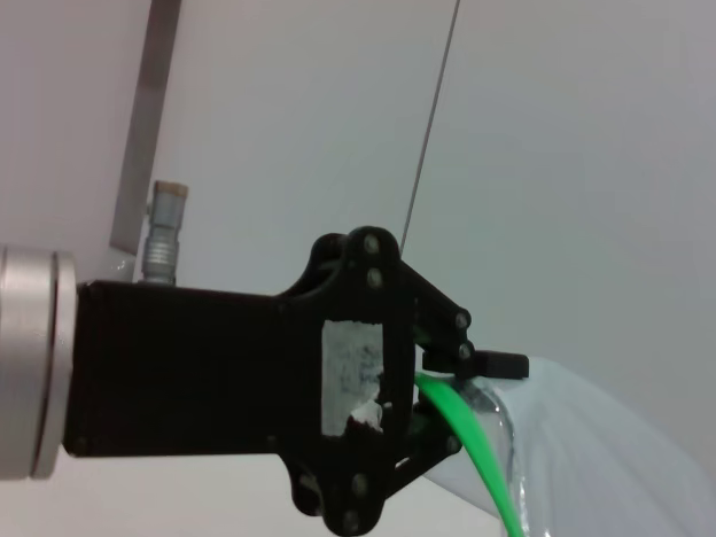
Tell me if point (536, 129) is beyond 10 in from the camera. Return a boolean.
true

How far does the camera sit from point (521, 152), in inches?
19.8 in

Looking at this photo, what's the depth of point (282, 104), in inches?
27.4 in

Can you tell me whether point (278, 12) or point (598, 45) is closer to the camera?
point (598, 45)

What distance separates point (415, 78) from the camera, in inches?
22.7 in

